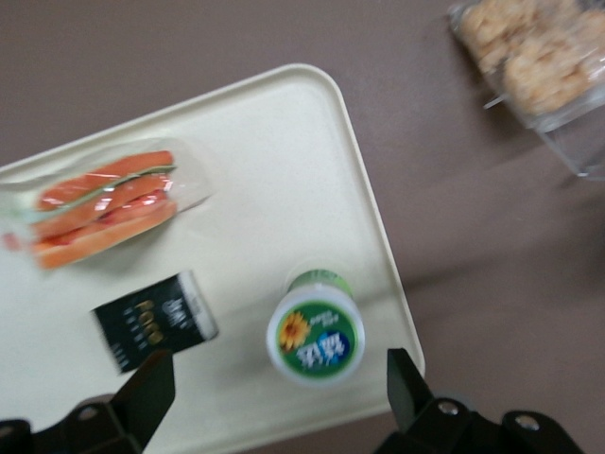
Could you work out the full three-part move from my fingertips to the tray near <265, 170> (meters)? Round it. Answer in JSON. Use signs: + is right and up and forward.
Answer: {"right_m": -0.02, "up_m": 0.08, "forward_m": 0.14}
What is the depth value of the gum near <315, 336> (meters)? Round it. Answer in JSON.
Answer: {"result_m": 0.19}
Is the gum near <315, 336> on the gripper's right or left side? Answer in JSON.
Answer: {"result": "right"}
